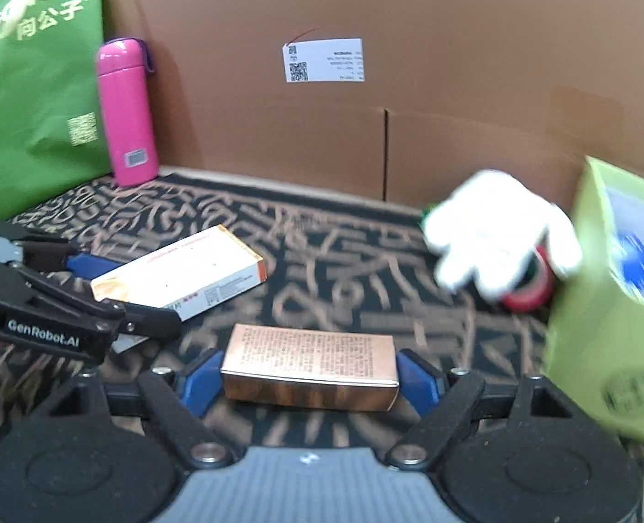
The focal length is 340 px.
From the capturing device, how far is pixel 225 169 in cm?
40.4

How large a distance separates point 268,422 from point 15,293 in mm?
133

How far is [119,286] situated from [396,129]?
0.840 feet

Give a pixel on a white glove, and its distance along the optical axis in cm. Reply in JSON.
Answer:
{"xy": [495, 231], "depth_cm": 19.9}

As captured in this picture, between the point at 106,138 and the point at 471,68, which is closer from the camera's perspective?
the point at 471,68

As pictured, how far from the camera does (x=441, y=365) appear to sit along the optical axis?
0.573 feet

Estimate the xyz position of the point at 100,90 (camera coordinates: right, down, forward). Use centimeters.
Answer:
(-27.6, -22.1, 32.4)

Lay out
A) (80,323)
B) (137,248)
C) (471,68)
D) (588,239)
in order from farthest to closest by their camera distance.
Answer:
(137,248), (471,68), (588,239), (80,323)

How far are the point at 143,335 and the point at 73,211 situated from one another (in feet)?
1.004

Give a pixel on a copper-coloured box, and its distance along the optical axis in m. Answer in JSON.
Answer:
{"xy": [307, 364], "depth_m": 0.128}

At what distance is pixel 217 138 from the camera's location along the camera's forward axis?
0.380 meters

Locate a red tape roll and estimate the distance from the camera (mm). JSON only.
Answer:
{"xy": [532, 286], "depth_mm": 194}

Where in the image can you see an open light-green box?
(606,341)

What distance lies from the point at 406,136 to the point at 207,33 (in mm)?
243

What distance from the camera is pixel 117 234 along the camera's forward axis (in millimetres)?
296

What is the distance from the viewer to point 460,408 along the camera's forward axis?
0.071 m

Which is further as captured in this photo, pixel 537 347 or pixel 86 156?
pixel 86 156

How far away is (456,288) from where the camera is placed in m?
0.222

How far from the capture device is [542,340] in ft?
0.598

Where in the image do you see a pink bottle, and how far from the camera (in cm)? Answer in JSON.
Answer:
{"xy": [125, 111], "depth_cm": 34.3}

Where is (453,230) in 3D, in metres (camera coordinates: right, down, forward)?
(0.088, -0.021, 0.217)

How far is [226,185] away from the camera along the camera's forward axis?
0.370 meters
